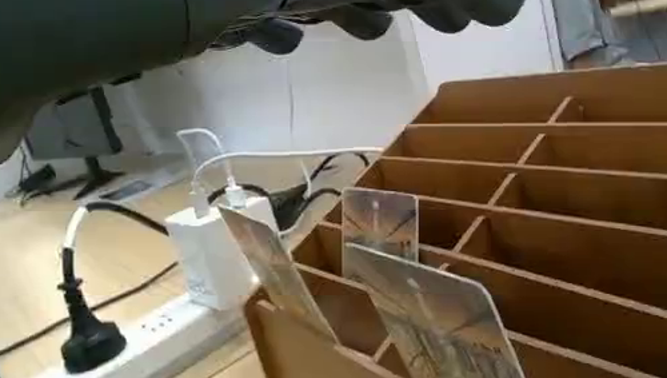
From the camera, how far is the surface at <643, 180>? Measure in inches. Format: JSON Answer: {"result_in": 7.8}
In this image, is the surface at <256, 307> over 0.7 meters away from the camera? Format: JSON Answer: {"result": false}
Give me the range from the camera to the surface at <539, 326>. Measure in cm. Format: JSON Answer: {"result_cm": 19.6}
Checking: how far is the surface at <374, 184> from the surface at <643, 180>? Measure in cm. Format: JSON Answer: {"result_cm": 14.6}
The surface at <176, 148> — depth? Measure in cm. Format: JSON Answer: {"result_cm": 123.6}
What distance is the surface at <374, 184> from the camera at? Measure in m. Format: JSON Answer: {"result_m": 0.314}
